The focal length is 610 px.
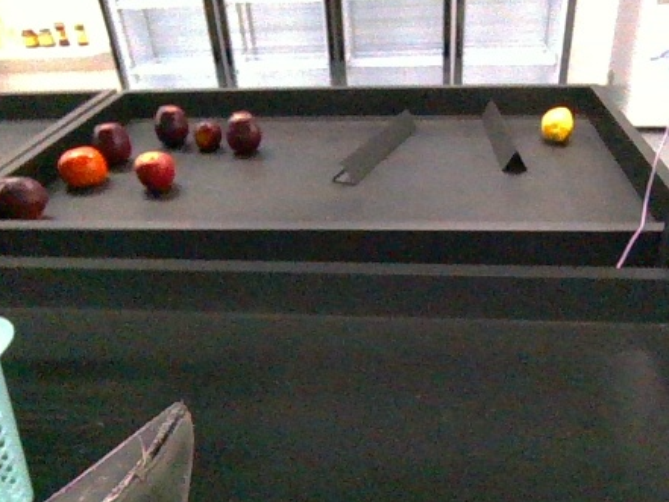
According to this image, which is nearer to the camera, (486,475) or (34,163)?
(486,475)

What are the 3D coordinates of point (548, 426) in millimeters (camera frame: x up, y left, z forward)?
(-185, -225, 608)

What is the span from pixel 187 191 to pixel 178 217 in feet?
0.395

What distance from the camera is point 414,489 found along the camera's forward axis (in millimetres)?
557

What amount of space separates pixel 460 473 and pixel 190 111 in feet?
4.328

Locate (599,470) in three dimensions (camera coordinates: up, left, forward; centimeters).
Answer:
(-21.4, -25.8, 55.2)

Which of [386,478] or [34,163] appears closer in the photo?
[386,478]

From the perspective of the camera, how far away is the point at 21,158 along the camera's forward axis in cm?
124.0

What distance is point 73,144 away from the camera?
1.383 metres

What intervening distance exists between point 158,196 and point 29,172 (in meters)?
0.254

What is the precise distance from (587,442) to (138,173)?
973mm

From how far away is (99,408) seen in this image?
69.2 cm

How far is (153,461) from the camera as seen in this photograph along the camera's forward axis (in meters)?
0.083

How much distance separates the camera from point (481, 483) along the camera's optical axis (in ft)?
1.816

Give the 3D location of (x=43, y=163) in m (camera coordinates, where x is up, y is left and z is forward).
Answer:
(0.174, 0.580, 1.278)

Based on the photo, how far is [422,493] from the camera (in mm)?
550

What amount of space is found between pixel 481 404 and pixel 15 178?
3.038 ft

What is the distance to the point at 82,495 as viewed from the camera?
0.253 feet

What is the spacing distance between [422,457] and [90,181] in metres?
0.958

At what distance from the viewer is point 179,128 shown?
1.456 metres
